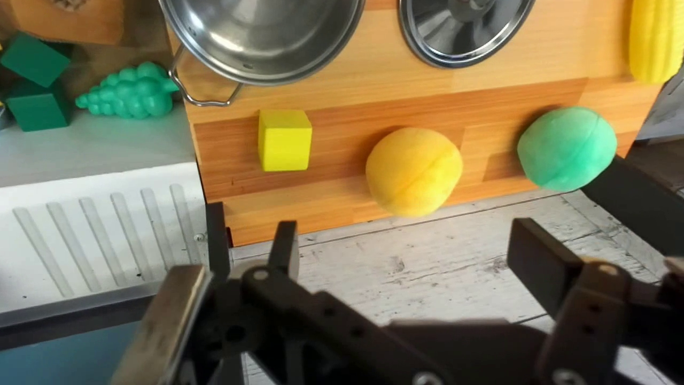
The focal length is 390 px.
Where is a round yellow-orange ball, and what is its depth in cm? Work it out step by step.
Pixel: (413, 171)
Edges: (386, 210), (438, 132)
Span in the image = sqrt((438 - 386)^2 + (210 - 132)^2) = 94 px
Real span: about 6.1 cm
Depth = focal length * real span / span in the image = 390 * 6.1 / 94 = 25.3 cm
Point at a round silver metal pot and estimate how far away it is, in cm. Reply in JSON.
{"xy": [289, 59], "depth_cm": 21.9}
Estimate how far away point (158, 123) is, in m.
0.30
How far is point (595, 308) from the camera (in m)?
0.09
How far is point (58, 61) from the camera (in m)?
0.26
